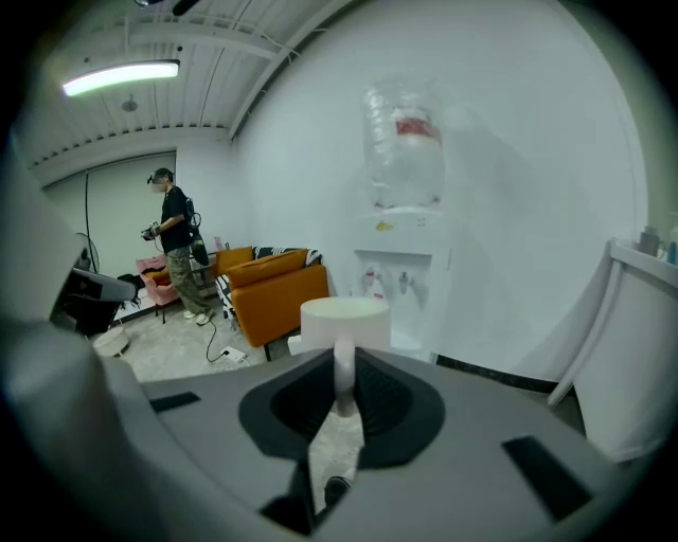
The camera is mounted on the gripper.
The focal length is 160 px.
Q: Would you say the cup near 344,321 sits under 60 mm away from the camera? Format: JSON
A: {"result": false}
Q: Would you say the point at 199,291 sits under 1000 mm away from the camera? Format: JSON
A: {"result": false}
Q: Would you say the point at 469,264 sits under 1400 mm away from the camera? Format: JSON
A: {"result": true}
